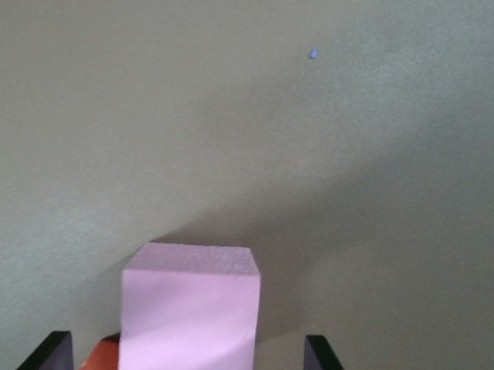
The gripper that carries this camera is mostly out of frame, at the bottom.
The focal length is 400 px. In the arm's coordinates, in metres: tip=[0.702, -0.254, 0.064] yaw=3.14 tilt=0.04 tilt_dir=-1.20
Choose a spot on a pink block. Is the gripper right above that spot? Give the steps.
Pink block: pixel (191, 298)
Spot straight below the gripper: (190, 348)
Error right in the picture ≈ 0.001 m
Error up in the picture ≈ 0.023 m
Picture right, in the arm's axes = (cos(yaw), sin(yaw)) = (cos(3.14), sin(3.14)) = (-1.000, 0.002)
Picture up, in the arm's axes = (-sin(yaw), cos(yaw)) = (-0.002, -1.000)
Move = error right * picture right + error up * picture up = 0.001 * (-1.000, 0.002) + 0.023 * (-0.002, -1.000) = (-0.001, -0.023) m
Target = tip + move = (0.702, -0.254) + (-0.001, -0.023) = (0.701, -0.277) m
Length of the move = sqrt((-0.001)^2 + (-0.023)^2) = 0.023 m
Lined up (within 0.02 m)? 0.023 >= 0.02, so no
